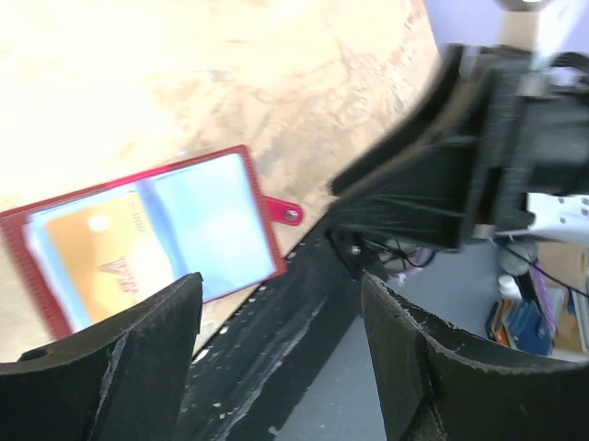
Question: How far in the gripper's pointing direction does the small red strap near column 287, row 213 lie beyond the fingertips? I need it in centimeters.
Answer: 13.3 centimeters

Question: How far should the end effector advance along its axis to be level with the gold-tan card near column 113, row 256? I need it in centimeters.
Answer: 5.0 centimeters

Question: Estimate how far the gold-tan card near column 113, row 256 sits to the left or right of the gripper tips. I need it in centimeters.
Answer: 10.6 centimeters to the left

